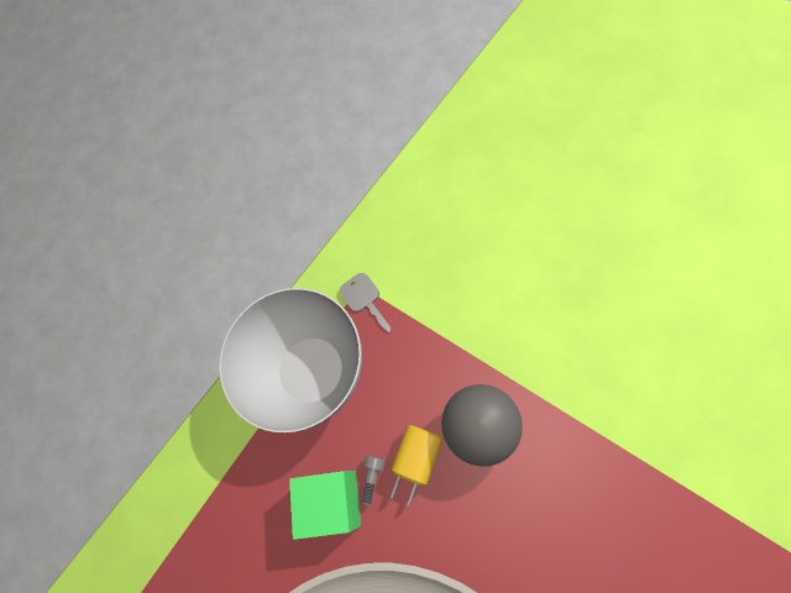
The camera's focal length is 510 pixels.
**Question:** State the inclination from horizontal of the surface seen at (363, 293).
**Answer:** 0°

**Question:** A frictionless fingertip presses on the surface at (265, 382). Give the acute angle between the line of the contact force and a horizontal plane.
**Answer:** 38°

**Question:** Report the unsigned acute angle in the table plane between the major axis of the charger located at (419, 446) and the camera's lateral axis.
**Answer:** 69°

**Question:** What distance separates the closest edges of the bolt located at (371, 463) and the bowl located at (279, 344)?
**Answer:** 0.04m

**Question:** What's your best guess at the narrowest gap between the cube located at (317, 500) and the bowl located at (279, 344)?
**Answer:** 0.03m

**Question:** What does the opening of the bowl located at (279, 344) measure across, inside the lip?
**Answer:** 0.10m

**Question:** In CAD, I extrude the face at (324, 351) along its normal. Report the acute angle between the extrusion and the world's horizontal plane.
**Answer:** 90°

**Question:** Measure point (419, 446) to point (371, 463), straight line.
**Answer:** 0.04m

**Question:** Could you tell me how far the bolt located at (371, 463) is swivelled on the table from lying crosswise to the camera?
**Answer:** 78°

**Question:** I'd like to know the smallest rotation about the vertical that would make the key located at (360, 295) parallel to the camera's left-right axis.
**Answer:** 54°

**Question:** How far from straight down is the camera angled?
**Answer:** 20°

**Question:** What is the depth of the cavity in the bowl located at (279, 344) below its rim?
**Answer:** 0.05m

